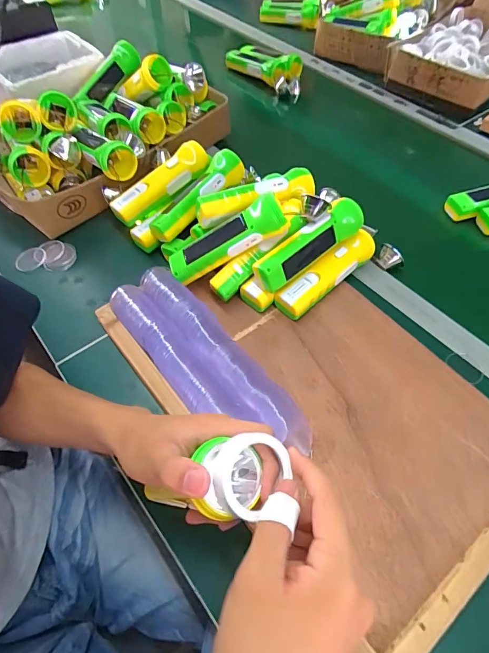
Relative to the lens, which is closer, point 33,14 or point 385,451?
point 385,451

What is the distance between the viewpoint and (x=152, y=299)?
492mm

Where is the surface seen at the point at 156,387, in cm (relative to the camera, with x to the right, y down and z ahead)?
(-10.0, 6.9, 44.1)

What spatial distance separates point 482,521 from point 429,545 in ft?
0.19

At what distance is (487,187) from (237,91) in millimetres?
637

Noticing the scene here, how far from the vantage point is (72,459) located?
1.653 ft

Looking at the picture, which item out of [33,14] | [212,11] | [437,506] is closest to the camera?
[437,506]

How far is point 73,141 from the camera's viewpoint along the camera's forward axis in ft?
1.86

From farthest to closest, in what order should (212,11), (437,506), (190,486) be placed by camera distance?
(212,11)
(437,506)
(190,486)

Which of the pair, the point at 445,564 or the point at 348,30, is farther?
the point at 348,30

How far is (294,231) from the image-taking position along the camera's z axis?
0.50 m

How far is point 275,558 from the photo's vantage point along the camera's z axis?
0.21 m

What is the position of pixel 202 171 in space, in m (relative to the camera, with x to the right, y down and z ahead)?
(-0.063, -0.234, 0.591)

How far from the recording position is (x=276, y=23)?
1080mm

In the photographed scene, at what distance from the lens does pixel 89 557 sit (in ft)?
1.49

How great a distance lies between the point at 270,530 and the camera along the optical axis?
0.717 ft

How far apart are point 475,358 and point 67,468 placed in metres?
0.53

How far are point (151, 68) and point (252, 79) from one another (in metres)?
0.31

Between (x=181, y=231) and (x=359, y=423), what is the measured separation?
34.8cm

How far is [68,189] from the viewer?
1.886ft

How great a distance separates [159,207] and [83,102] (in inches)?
11.16

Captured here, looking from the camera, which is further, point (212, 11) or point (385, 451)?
point (212, 11)

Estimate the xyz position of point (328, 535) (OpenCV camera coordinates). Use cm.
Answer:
(4.7, 11.5, 21.2)
